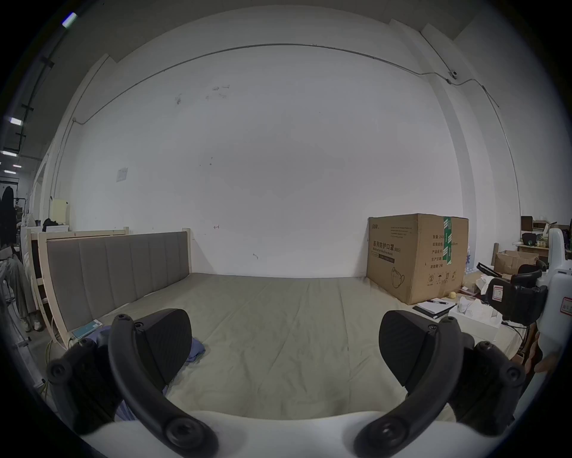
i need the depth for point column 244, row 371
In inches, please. approximately 13.9 inches
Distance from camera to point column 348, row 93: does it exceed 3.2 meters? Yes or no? no
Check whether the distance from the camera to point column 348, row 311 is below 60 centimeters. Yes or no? no
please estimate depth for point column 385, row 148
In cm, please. approximately 129.1 centimeters
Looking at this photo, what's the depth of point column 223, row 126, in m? approximately 1.286 meters
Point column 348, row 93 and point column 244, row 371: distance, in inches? approximately 84.4 inches
